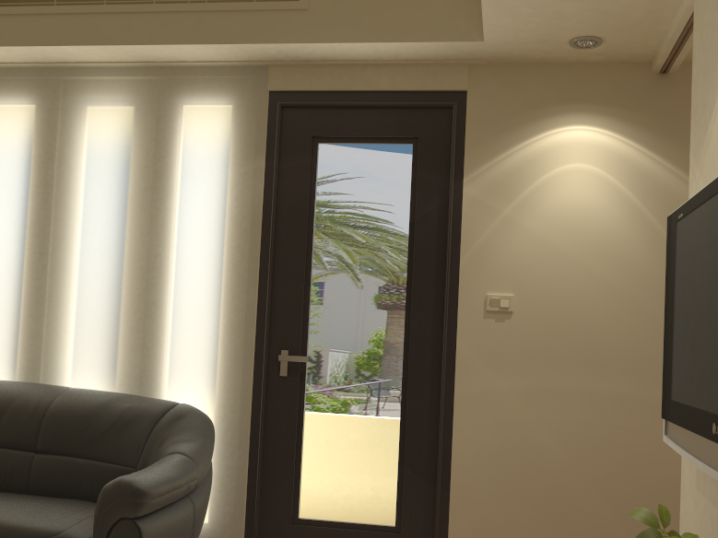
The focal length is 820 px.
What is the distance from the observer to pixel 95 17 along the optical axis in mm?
4111

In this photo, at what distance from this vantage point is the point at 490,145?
4006 mm

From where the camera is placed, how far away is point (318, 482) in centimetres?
406

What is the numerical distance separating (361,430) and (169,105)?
1.95m

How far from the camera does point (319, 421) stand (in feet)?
13.4

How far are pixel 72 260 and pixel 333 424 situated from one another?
5.31 ft

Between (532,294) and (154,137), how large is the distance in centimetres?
210

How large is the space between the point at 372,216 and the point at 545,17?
1.27m

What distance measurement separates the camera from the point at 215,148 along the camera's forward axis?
4.24 metres

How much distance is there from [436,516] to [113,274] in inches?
80.7

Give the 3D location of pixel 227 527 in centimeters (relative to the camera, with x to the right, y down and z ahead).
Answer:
(-66, 129, 404)

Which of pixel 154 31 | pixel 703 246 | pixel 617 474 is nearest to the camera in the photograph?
pixel 703 246

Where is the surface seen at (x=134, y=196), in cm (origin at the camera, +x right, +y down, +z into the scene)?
(-117, -37, 429)

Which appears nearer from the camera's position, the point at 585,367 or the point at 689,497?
the point at 689,497

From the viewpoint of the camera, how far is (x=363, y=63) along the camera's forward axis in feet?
13.5

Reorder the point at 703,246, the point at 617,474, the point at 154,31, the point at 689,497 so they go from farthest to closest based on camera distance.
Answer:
1. the point at 154,31
2. the point at 617,474
3. the point at 689,497
4. the point at 703,246

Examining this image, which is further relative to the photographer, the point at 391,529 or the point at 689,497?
the point at 391,529

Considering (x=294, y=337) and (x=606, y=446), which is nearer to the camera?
(x=606, y=446)

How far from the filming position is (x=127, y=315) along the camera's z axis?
4235mm

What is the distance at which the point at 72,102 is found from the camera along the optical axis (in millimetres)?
4400

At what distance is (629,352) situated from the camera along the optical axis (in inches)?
150

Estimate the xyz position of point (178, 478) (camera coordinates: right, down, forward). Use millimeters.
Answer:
(-742, 862, 3349)

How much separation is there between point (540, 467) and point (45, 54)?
10.6 feet
